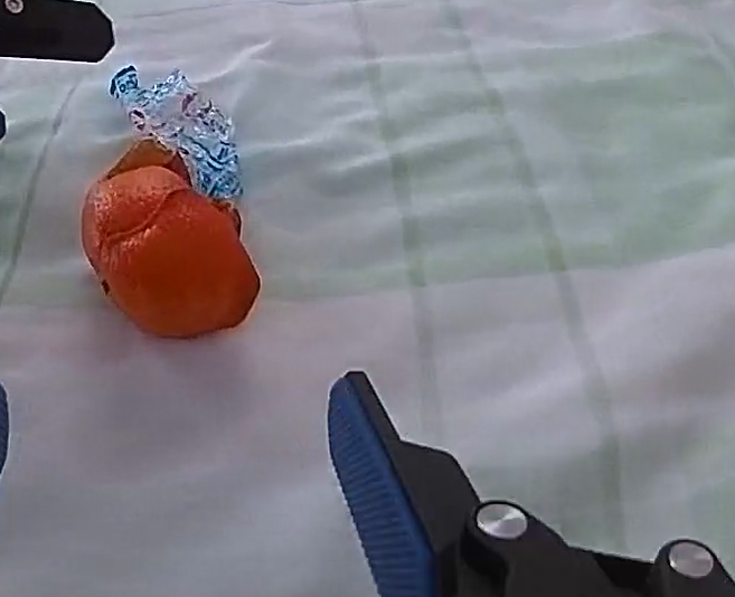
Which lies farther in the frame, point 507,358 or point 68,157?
point 68,157

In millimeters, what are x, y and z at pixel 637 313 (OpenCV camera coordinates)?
(79, 6, 189)

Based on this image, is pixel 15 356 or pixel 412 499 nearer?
pixel 412 499

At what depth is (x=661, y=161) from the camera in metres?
0.23

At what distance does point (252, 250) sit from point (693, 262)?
0.14 meters

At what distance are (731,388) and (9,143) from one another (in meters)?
0.27

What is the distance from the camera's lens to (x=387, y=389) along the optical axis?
177mm

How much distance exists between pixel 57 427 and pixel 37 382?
1.7cm

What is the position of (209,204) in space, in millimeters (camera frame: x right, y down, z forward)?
(-42, -25, 179)

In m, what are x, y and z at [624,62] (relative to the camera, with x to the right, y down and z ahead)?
(0.116, -0.094, 0.270)

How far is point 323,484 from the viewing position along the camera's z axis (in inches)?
6.30

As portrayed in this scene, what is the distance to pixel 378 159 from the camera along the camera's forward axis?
23.4 cm

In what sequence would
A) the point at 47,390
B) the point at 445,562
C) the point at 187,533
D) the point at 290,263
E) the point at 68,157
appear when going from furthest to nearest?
the point at 68,157, the point at 290,263, the point at 47,390, the point at 187,533, the point at 445,562

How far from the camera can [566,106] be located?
9.89 inches

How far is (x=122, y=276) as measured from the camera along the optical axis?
0.17m

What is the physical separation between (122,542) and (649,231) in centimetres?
17.7

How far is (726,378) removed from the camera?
0.17 meters

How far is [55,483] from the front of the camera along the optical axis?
0.16m

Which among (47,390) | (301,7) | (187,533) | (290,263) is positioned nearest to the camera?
(187,533)

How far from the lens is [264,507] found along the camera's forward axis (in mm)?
156

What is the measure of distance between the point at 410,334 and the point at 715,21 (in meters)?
0.24

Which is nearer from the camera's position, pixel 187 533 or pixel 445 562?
pixel 445 562

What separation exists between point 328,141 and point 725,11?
0.23 meters
